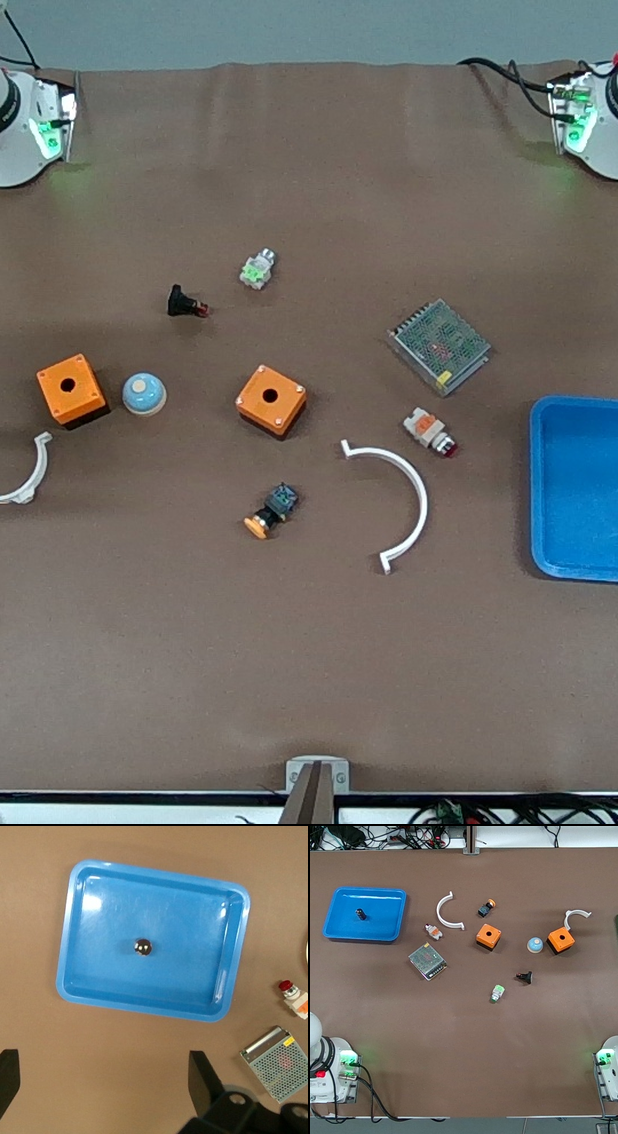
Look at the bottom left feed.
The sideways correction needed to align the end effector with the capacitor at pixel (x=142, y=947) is 46 mm to the right.
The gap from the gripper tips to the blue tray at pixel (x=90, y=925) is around 415 mm.
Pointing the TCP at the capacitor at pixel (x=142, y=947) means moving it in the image up.
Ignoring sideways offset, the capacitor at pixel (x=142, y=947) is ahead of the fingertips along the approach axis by 357 mm.
